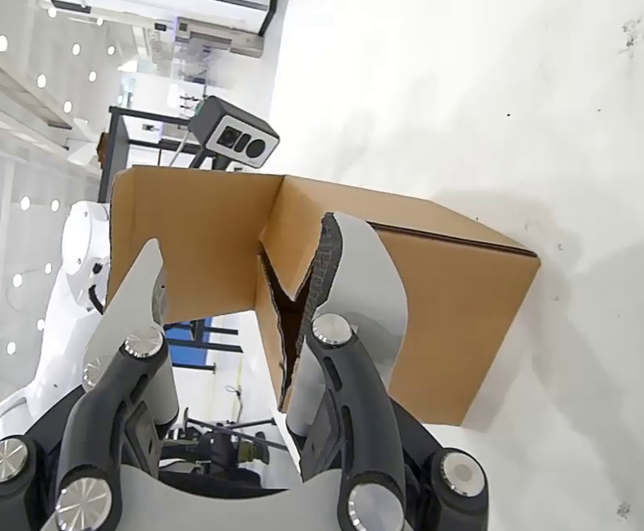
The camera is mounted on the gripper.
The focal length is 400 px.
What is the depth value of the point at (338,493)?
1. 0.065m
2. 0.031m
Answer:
1
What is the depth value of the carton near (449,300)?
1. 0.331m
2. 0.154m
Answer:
2
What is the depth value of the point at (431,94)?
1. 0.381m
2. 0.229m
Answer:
2
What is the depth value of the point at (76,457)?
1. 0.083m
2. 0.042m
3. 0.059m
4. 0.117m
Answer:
3
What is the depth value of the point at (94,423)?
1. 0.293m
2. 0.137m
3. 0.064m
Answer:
3
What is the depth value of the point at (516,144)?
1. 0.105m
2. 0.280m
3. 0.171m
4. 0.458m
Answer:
3
